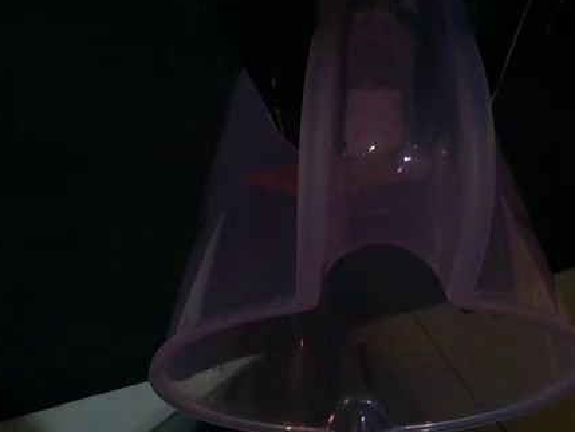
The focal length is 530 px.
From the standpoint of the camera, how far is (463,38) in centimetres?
7.1

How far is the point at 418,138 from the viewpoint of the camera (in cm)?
7.3

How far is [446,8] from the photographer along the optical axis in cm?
7.2

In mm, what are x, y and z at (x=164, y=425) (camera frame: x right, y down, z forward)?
(-184, 314, 811)

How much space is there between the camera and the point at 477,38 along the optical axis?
6.6 centimetres

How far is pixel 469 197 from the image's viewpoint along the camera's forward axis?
0.070m

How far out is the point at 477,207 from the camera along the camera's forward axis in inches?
2.80

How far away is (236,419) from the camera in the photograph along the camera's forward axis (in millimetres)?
132

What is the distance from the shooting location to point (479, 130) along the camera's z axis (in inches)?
2.67

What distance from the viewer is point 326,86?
2.84 inches

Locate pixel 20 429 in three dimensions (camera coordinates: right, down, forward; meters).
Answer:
(-0.425, 0.342, 0.877)

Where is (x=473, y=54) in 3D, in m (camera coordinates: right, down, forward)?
(0.025, -0.022, 0.070)
